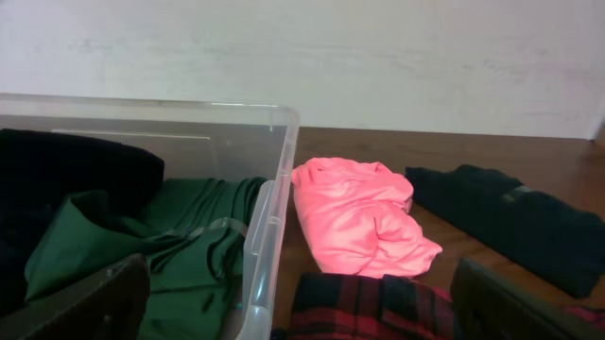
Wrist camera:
The dark garment @ (x=544, y=234) lies, in relation to the plaid garment @ (x=352, y=307), on the right side of it in the image.
For the dark garment @ (x=544, y=234) to get to the cloth @ (x=366, y=241), it must be dragged across the image to the left.
Considering only the image's vertical axis, the way the plaid garment @ (x=352, y=307) lies from the dark garment @ (x=544, y=234) is down.
Looking at the image, the cloth @ (x=366, y=241) is positioned relative to the plaid garment @ (x=352, y=307) in this vertical direction: up.
the plaid garment @ (x=352, y=307) is the destination; in depth from the camera, the dark garment @ (x=544, y=234) goes closer
